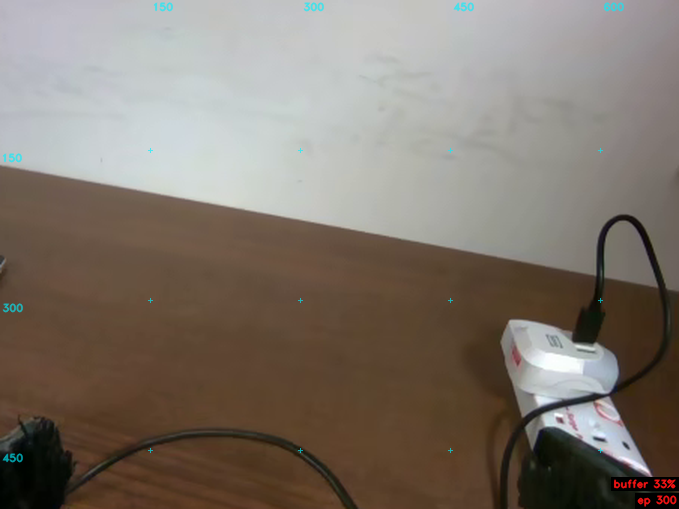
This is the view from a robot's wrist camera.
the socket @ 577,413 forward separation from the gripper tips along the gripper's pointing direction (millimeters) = 192
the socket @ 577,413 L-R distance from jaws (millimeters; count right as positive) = +190
